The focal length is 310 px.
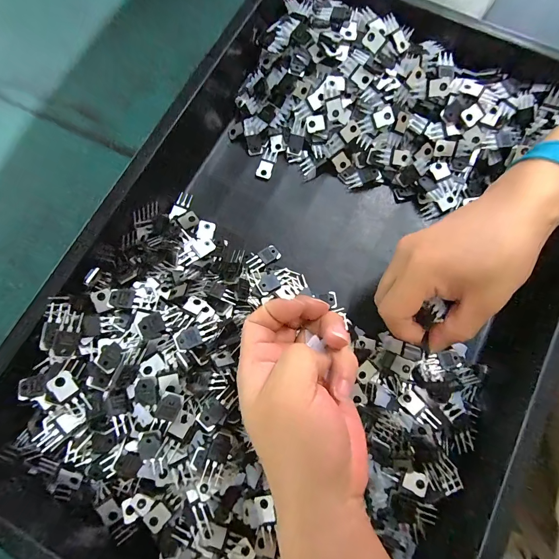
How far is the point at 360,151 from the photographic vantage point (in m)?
0.32

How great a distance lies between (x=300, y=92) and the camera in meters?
0.31

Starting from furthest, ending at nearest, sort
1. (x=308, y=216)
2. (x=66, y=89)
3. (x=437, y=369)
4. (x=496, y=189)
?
(x=66, y=89)
(x=308, y=216)
(x=437, y=369)
(x=496, y=189)

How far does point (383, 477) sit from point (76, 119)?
0.48 meters

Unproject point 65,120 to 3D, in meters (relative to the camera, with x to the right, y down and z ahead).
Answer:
(-0.243, -0.182, 0.357)

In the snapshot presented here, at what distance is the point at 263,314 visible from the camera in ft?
0.72

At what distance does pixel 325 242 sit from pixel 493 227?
0.15 meters

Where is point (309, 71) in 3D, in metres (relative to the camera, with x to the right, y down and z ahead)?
(0.031, -0.208, 0.308)

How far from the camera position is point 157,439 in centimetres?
23.4

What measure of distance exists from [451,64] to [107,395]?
417mm

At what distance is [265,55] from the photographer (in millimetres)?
319

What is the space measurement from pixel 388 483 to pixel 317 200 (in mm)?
262

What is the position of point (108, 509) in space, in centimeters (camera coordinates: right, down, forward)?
(-13.0, 17.6, 24.8)

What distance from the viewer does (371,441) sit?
25.0cm

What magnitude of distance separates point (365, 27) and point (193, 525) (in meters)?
0.46

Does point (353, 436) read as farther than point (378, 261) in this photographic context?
No

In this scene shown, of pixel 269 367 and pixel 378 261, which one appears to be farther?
pixel 378 261

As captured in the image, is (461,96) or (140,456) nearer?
(140,456)

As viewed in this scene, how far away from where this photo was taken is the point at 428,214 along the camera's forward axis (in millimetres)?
321

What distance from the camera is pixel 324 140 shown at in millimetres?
319

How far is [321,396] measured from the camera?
0.17 metres

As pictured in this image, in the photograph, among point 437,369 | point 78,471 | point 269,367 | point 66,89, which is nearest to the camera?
point 269,367

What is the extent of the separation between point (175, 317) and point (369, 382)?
0.17 meters
